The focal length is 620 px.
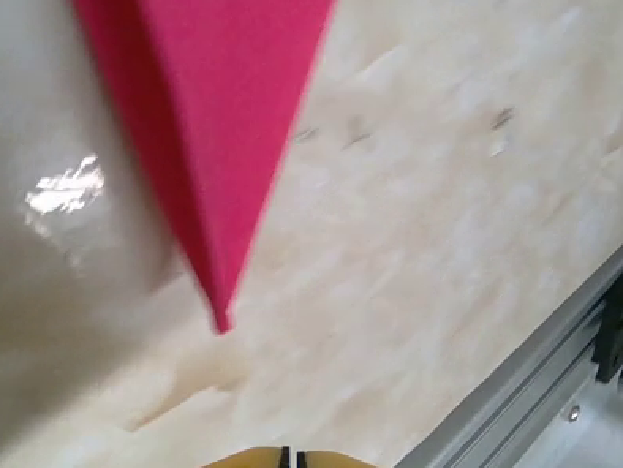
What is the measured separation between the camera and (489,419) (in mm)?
255

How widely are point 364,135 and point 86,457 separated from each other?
0.082 m

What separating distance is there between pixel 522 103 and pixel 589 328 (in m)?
0.189

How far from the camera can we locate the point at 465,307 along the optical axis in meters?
0.201

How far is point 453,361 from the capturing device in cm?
20.9

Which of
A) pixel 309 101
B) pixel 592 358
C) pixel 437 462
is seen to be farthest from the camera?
pixel 592 358

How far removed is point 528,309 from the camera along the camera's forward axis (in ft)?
0.807

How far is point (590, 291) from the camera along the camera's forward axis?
12.01 inches

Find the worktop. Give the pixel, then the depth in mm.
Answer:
[67,188], 87 mm

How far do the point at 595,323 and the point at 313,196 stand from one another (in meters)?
0.259

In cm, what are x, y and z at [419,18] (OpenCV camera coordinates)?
(2.3, -4.5, 13.2)

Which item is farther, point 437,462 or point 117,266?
point 437,462

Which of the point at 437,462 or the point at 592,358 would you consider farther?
the point at 592,358

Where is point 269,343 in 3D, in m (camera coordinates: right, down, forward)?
(-0.009, 0.024, 0.133)

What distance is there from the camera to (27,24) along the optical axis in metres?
0.076

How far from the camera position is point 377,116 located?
133 millimetres

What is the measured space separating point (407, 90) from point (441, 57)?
0.013 meters

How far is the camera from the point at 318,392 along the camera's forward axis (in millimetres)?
154
